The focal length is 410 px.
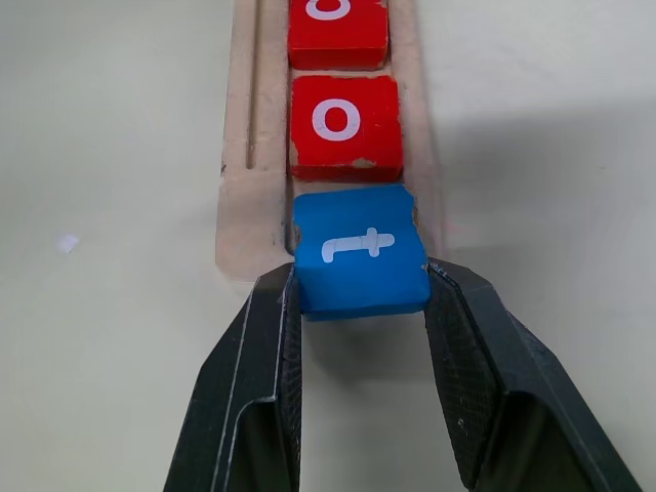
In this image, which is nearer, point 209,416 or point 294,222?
point 209,416

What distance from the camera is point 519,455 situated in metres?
0.060

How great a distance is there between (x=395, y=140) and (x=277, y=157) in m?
0.034

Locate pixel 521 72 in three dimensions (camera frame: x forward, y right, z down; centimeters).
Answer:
(13.2, 6.5, -5.7)

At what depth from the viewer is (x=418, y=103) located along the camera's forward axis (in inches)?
4.85

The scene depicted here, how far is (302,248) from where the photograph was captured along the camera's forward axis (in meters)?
0.098

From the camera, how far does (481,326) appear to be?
6.8 cm

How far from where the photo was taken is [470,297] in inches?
2.90

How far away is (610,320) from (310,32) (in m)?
0.119

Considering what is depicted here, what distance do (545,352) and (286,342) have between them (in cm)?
4.2

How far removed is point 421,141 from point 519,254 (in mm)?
42

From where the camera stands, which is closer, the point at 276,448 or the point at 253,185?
the point at 276,448

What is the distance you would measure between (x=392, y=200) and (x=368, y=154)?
17 millimetres

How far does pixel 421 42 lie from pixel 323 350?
10.4cm

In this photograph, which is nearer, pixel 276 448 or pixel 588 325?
pixel 276 448

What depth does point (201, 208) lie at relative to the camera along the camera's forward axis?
0.113 meters

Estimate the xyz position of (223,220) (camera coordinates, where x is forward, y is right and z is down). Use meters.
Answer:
(0.111, -0.027, -0.007)

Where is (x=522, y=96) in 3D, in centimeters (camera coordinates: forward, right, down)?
(12.8, 6.4, -4.8)

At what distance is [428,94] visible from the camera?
12.6cm

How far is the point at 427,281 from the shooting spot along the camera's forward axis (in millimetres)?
89

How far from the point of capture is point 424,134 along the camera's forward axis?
12.0 cm
